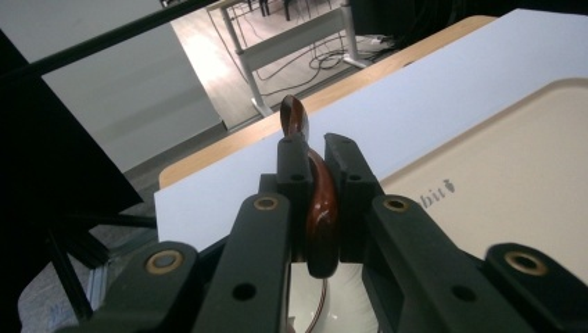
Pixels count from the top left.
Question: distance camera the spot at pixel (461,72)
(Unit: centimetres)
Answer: 51.1 cm

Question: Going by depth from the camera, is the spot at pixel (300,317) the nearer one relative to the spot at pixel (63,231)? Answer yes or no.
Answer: yes

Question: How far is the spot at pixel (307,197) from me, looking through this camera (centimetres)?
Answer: 8.7 cm

